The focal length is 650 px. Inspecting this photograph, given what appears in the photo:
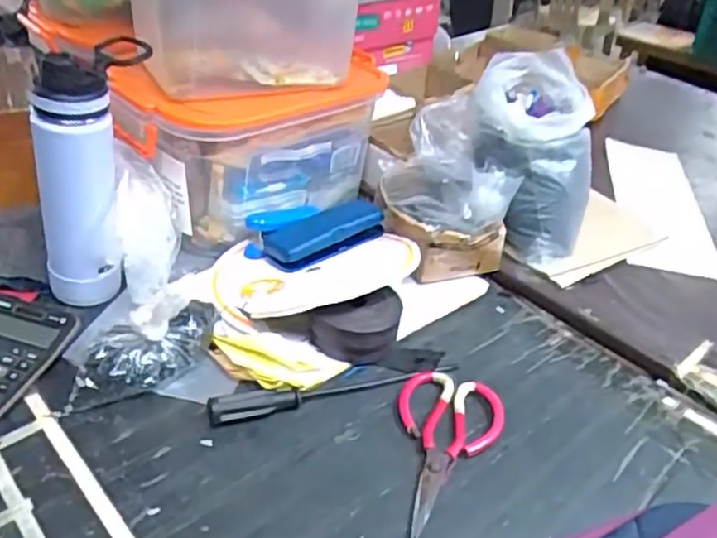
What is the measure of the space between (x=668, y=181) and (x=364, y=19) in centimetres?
54.7

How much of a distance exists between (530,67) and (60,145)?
59.2 centimetres

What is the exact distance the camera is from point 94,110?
2.049ft

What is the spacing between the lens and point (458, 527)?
1.795 feet

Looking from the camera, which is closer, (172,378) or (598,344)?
(172,378)

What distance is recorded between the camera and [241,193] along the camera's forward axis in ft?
2.700

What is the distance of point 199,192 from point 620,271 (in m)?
0.552

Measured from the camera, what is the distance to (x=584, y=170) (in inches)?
32.95

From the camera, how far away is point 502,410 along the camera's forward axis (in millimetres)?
658

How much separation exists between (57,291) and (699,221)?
0.865m

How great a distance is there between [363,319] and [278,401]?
12.2cm

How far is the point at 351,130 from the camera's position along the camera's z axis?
905mm

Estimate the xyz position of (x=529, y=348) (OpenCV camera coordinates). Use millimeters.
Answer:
(197, 91, 756)

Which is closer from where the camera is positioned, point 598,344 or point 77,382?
point 77,382

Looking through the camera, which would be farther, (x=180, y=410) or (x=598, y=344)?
(x=598, y=344)

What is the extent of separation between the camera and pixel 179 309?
2.107 feet

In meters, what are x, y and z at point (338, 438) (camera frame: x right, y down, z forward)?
(-0.019, 0.159, 0.613)

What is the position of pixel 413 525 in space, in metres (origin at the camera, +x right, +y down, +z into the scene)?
(0.045, 0.212, 0.541)

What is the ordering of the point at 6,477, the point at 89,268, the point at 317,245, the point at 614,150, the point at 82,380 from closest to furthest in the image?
the point at 6,477, the point at 82,380, the point at 89,268, the point at 317,245, the point at 614,150

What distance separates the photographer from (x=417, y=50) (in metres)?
1.187

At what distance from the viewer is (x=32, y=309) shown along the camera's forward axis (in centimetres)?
68.9

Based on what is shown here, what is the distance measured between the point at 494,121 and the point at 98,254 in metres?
0.495

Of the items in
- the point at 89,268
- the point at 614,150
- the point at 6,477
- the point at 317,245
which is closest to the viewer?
the point at 6,477
